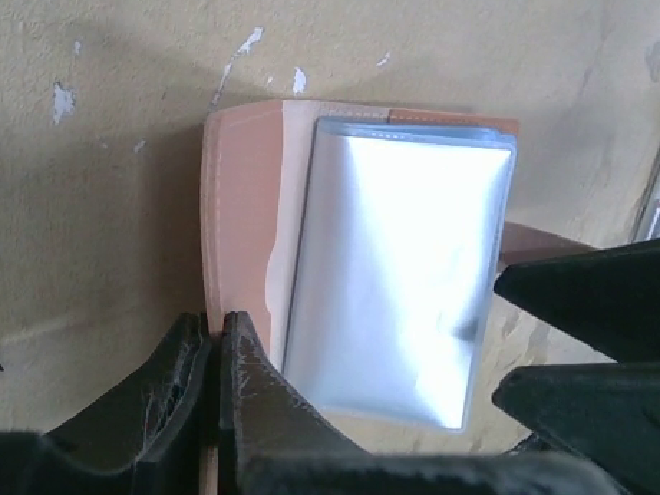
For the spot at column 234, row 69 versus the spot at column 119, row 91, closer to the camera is the spot at column 119, row 91.
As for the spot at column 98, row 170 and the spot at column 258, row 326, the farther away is the spot at column 258, row 326.
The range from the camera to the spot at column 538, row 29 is 260 mm.
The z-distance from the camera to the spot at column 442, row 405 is 201 mm.
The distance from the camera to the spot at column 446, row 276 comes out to 188 mm.
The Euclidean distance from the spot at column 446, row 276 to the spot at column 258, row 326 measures 57 mm.
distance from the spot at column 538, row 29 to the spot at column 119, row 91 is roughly 189 mm
